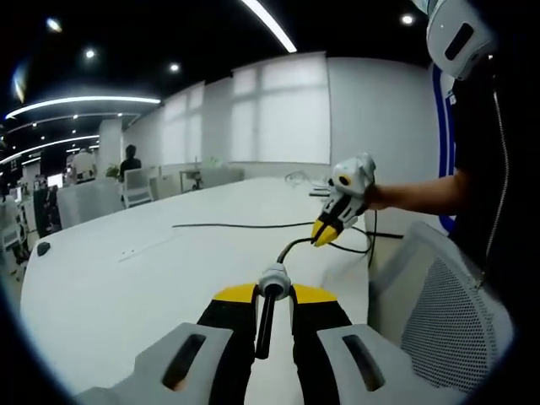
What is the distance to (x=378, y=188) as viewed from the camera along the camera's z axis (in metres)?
0.347

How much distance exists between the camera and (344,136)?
7.120 ft

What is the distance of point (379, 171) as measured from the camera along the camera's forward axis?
6.816 ft

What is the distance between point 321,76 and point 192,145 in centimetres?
281.7

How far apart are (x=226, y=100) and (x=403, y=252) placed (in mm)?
3431

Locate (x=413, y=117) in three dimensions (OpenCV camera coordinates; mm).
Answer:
(1900, -1179, 1640)

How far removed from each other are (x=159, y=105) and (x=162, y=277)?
5.289m

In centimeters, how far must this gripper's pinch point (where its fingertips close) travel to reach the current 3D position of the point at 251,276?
27.0

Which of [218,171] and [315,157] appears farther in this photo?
[315,157]

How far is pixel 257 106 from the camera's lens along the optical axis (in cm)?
260.0

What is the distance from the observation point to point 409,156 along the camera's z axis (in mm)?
1819

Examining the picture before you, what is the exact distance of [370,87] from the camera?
5.911 feet

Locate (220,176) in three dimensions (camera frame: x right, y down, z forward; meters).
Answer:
(-0.551, -0.295, 1.818)

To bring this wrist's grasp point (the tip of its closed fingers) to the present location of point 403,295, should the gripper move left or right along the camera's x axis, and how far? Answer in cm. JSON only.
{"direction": "right", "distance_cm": 22.4}

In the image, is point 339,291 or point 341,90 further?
point 341,90

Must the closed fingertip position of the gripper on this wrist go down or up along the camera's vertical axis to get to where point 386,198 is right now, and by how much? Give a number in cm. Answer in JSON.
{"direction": "up", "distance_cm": 7.2}

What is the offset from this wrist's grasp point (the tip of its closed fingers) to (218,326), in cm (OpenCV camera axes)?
(-2.6, -0.7, -5.6)

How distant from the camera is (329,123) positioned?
222.6 centimetres

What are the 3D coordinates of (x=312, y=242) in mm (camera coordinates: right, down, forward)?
(79, 75, 342)

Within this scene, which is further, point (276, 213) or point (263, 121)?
point (263, 121)

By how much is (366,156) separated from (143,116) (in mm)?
6351

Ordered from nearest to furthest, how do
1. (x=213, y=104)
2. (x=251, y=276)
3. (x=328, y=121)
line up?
(x=251, y=276), (x=328, y=121), (x=213, y=104)

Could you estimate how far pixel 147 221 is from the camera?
654 mm

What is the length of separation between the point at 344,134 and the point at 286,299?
7.830 feet

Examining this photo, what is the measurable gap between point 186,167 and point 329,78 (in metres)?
3.323

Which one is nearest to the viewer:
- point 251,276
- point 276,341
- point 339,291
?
point 276,341

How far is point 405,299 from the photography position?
0.207 metres
